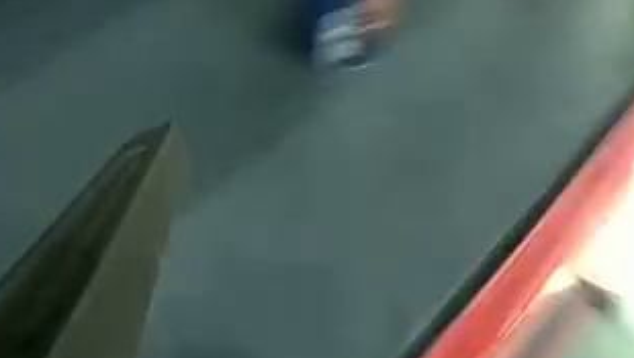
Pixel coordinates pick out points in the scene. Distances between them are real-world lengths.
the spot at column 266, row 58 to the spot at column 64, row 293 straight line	355 millimetres
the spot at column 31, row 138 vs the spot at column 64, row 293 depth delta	314 millimetres
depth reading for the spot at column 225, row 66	428 millimetres
